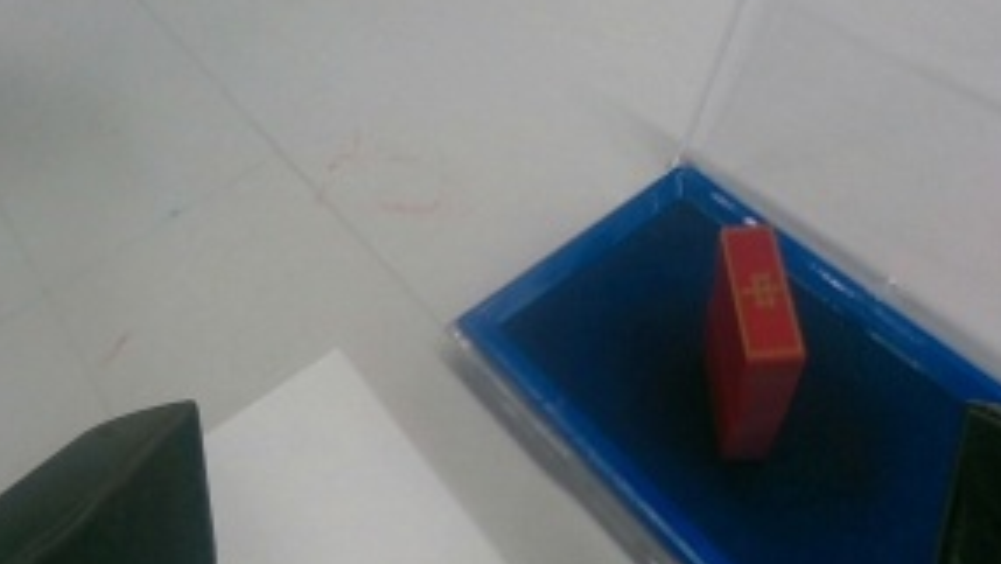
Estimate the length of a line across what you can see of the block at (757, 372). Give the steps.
Physical size ≈ 4.9 cm
Edges: (757, 225), (757, 457)
Apparent size = 457 − 225 = 232 px
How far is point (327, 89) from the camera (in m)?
0.285
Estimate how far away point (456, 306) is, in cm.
22.5
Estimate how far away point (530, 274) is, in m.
0.205
